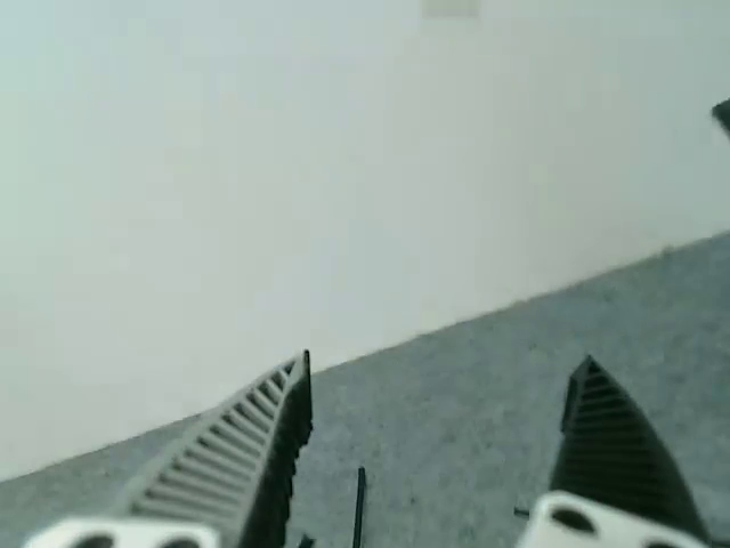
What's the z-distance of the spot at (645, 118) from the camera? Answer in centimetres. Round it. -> 54 cm
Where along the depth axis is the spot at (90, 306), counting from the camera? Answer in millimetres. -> 541 mm
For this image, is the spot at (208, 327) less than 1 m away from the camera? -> yes
